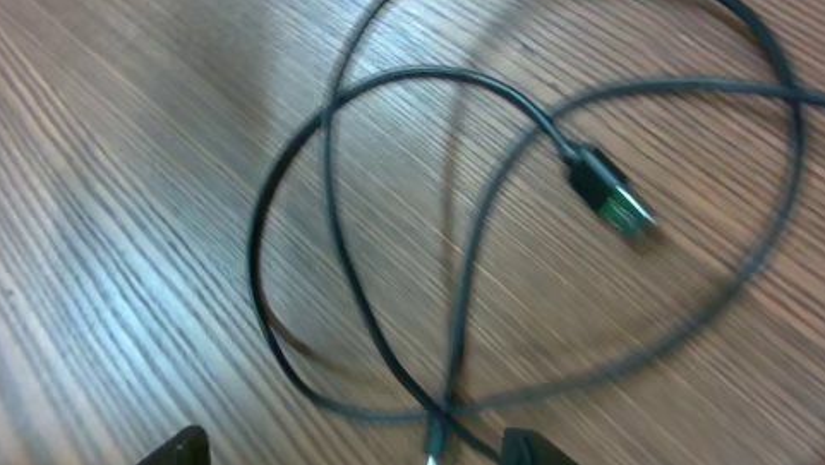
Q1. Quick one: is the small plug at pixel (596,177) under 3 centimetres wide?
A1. yes

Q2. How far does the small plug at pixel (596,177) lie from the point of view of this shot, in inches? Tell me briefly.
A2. The small plug at pixel (596,177) is at a depth of 6.9 inches.

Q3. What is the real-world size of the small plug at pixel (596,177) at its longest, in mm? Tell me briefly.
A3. End to end, the small plug at pixel (596,177) spans about 33 millimetres.

